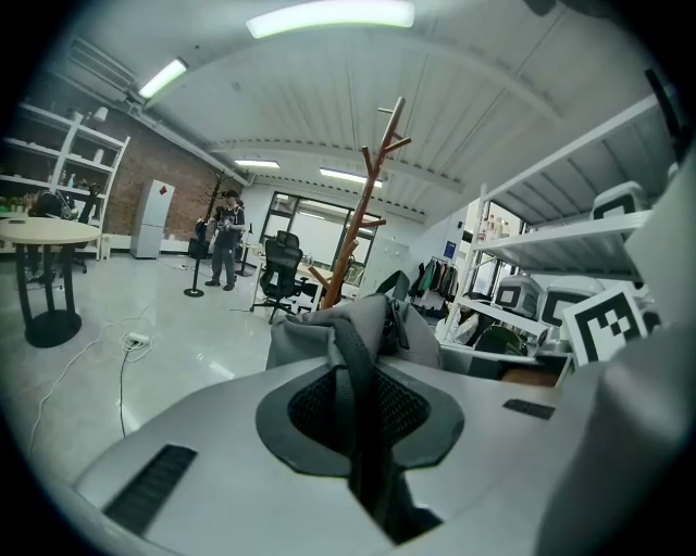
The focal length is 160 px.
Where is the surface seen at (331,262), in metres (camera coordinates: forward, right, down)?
(4.558, -0.553, -0.427)

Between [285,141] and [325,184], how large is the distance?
1.71 metres

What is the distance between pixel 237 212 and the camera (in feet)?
7.12

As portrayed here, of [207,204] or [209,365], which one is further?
[207,204]

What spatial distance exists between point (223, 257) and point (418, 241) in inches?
169.71

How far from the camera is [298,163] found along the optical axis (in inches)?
126.65

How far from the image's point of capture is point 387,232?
163.79 inches

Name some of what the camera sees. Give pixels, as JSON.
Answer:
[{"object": "dark strap", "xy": [353, 375]}, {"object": "rack", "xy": [353, 240]}, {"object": "bag", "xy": [327, 331]}]

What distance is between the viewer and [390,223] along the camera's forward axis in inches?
163.52

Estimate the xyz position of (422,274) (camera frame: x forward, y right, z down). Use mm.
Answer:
(3955, 1810, -82)

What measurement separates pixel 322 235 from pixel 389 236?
1865 millimetres

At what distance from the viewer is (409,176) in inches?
92.30

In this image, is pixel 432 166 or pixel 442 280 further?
pixel 442 280

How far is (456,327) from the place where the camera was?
4.266 feet

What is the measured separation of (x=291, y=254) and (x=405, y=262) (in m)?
2.78

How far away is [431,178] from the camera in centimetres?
227.3

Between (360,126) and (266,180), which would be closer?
(360,126)

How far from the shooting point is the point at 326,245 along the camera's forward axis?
4542 mm
